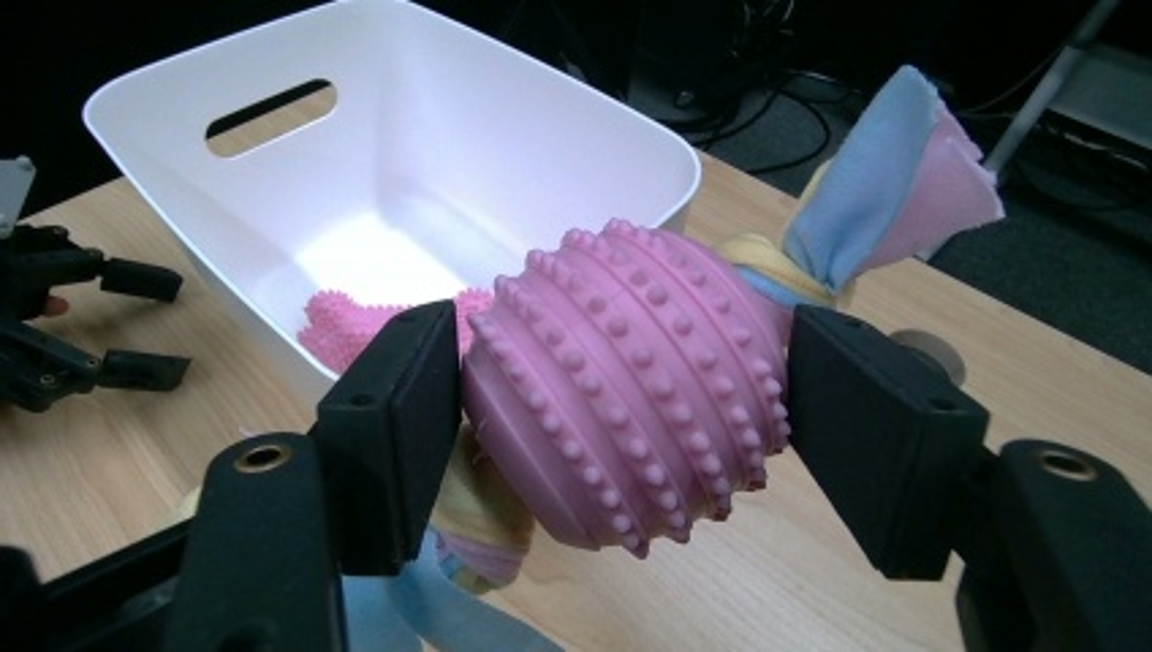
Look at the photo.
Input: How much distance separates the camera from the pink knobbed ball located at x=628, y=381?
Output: About 84 millimetres.
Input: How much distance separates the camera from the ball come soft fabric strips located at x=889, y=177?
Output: About 92 millimetres.
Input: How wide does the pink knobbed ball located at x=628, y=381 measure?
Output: About 47 millimetres.
